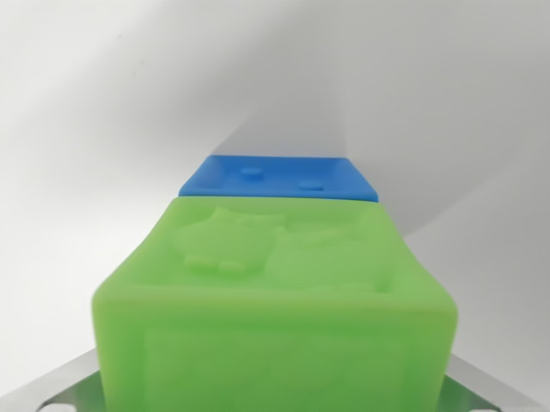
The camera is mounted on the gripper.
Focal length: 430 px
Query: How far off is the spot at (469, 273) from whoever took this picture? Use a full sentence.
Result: The depth at the spot at (469, 273) is 0.179 m.
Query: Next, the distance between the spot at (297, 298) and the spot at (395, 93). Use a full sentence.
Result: Measured in 3D, the distance from the spot at (297, 298) to the spot at (395, 93) is 0.108 m.
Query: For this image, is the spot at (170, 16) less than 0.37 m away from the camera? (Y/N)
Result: Y
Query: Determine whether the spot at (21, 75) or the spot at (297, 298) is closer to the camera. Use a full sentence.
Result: Of the spot at (21, 75) and the spot at (297, 298), the lower depth value goes to the spot at (297, 298).
